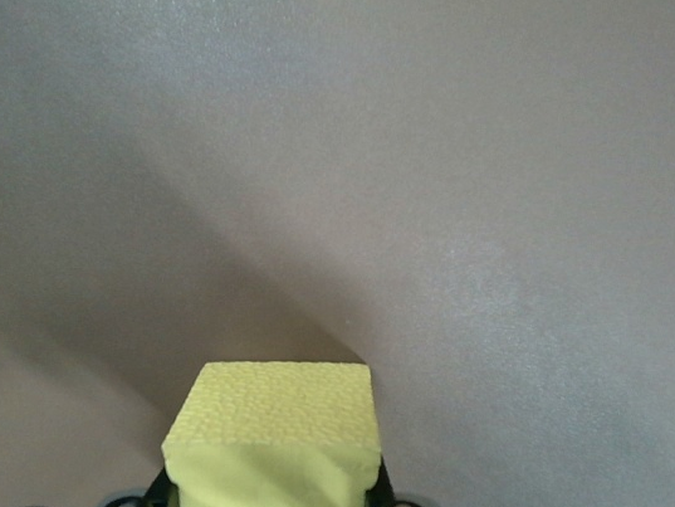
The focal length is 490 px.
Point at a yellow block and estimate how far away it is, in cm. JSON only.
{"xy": [273, 445], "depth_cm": 12.2}
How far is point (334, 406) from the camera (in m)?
0.141
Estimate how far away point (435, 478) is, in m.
0.189
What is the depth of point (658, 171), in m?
0.159
